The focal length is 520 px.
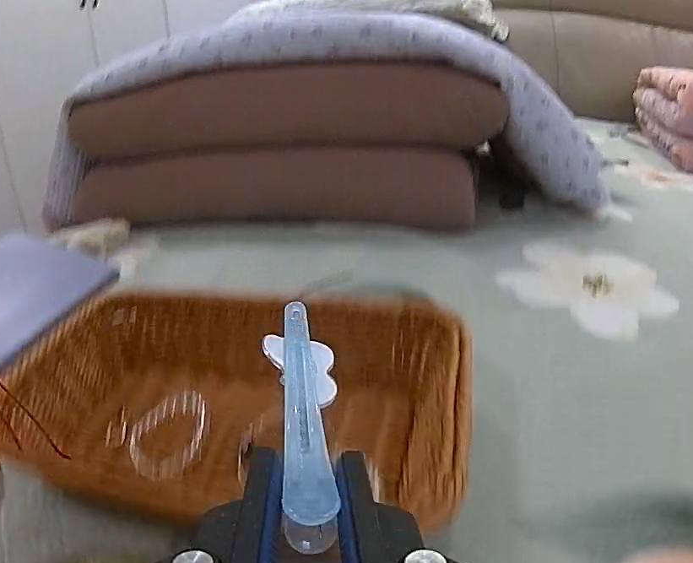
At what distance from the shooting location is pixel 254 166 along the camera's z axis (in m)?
0.67

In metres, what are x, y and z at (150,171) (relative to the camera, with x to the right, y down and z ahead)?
(-0.282, -0.165, 0.709)

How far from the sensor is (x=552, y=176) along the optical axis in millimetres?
653

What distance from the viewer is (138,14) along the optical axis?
1.73 m

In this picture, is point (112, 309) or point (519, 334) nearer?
point (112, 309)

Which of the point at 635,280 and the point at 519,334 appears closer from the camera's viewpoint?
the point at 519,334

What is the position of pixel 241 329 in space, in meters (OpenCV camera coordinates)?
(-0.076, 0.035, 0.371)

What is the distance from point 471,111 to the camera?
610 millimetres

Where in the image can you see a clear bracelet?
(169,434)

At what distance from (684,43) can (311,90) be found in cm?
140.5

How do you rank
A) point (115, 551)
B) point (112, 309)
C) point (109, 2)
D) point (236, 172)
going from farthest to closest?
point (109, 2) → point (236, 172) → point (112, 309) → point (115, 551)

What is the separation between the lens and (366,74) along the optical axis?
0.62 meters

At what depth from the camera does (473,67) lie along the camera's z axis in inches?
23.41

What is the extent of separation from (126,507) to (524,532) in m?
0.23

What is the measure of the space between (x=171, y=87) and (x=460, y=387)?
0.59 metres

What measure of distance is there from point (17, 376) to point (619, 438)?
40.7 centimetres

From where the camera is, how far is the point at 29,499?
0.901 ft

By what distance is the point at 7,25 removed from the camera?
1154mm

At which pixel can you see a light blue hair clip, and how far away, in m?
(304, 413), 0.131 m

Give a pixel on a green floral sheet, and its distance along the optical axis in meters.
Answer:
[692,446], 0.283 meters

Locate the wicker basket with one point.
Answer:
(422, 396)
